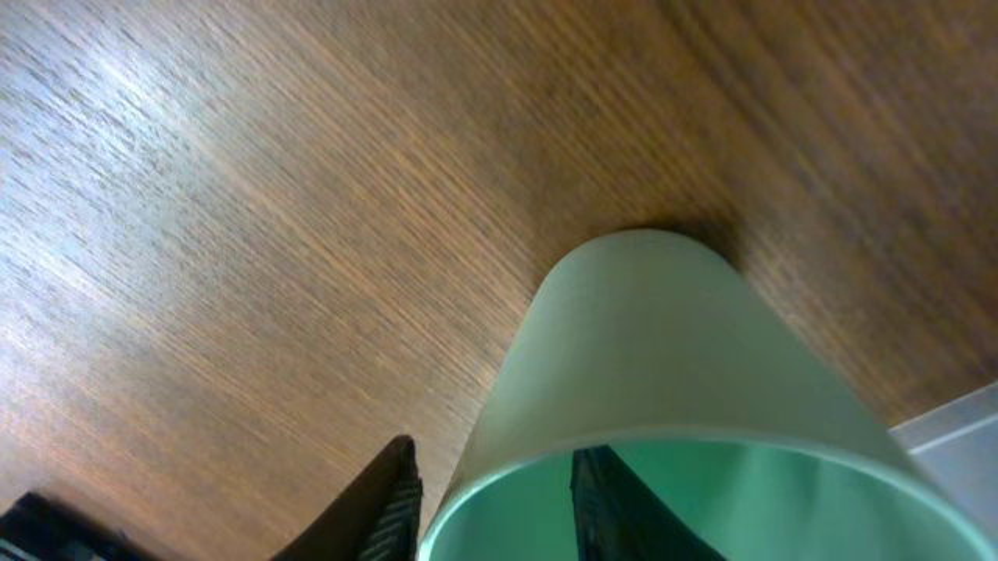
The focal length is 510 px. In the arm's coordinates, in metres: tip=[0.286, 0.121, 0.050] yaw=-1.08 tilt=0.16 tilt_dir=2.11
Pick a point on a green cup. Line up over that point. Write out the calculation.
Green cup: pixel (660, 368)
Going straight down, the gripper lands at: (531, 306)
Error right in the image ≈ 0.024 m
Error up in the image ≈ 0.030 m (measured in the arm's xy plane; from this camera angle, the point appears below the landing spot)
Image right, in the arm's axes = (cos(yaw), sin(yaw)) = (cos(-1.08), sin(-1.08)) = (0.471, -0.882)
Image up, in the arm's axes = (-sin(yaw), cos(yaw)) = (0.882, 0.471)
Move = error right × image right + error up × image up = 0.024 × (0.471, -0.882) + 0.030 × (0.882, 0.471) = (0.038, -0.007) m
Goal = tip + move = (0.286, 0.121) + (0.038, -0.007) = (0.324, 0.114) m
Distance to move = √(0.038² + (-0.007)²) = 0.039 m
Lined up already (within 0.02 m)? 0.039 ≥ 0.02, so no
